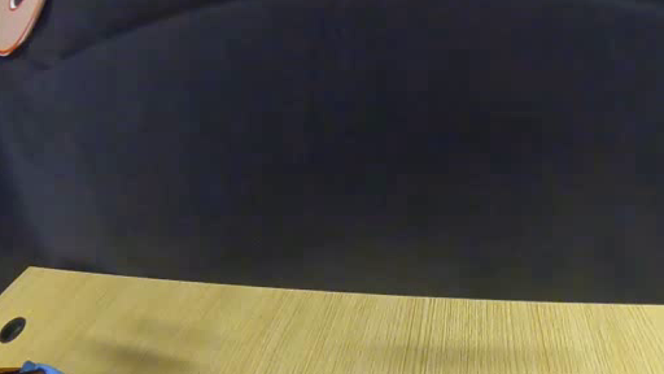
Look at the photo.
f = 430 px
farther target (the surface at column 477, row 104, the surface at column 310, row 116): The surface at column 310, row 116.
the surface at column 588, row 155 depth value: 229 mm.
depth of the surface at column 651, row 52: 179 mm.
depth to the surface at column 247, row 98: 285 mm.
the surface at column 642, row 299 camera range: 275 mm.
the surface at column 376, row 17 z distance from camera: 228 mm.
